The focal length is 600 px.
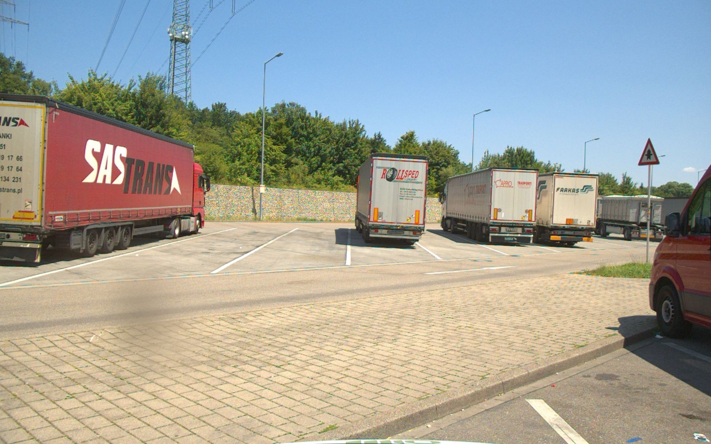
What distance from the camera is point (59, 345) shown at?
6.07 m

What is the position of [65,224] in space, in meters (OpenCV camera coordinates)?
(-7.75, 0.16, 15.68)

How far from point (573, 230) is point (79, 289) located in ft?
90.3

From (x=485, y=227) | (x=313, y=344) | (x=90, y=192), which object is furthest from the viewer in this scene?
(x=485, y=227)

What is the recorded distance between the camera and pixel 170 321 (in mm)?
7393

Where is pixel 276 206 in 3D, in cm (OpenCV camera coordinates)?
(-705, -95, 4988)

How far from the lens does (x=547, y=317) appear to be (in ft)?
28.6

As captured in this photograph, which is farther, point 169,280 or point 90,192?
point 90,192

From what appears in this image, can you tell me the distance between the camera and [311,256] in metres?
20.9

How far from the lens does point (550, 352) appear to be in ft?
21.3

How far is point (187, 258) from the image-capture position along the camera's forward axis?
61.5ft

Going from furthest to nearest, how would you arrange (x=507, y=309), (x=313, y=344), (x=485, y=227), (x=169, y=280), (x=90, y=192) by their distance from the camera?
(x=485, y=227)
(x=90, y=192)
(x=169, y=280)
(x=507, y=309)
(x=313, y=344)

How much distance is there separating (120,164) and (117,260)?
3.51m

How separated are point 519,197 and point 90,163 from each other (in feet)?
72.5

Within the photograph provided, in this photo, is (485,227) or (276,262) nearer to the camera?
(276,262)

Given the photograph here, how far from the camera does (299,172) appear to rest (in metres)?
54.8

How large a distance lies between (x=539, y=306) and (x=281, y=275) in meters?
7.31

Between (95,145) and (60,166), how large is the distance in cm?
216

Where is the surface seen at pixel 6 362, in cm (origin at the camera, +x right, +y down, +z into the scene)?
(-324, 126, 546)

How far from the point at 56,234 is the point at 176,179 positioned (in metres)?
9.24

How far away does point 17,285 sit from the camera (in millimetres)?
12284

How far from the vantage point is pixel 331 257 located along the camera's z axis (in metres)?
21.0

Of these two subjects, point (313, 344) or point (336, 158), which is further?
point (336, 158)
